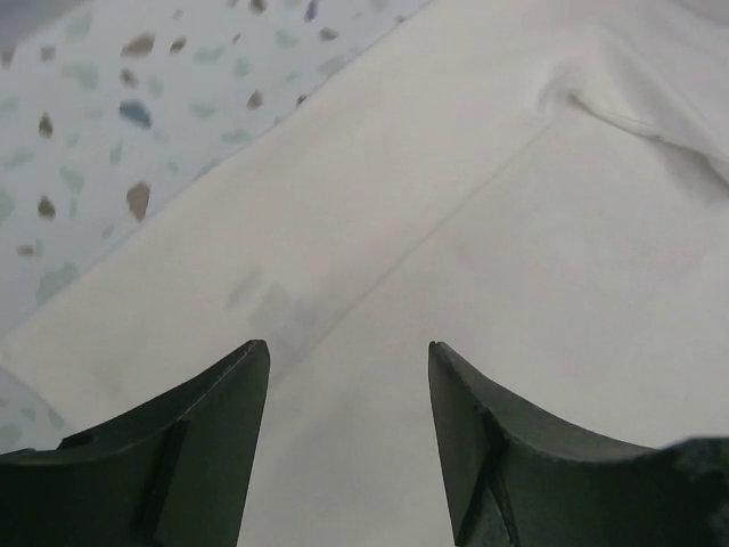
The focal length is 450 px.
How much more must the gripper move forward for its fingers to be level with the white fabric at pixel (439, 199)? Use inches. 5.7
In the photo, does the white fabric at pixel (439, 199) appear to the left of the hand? No.
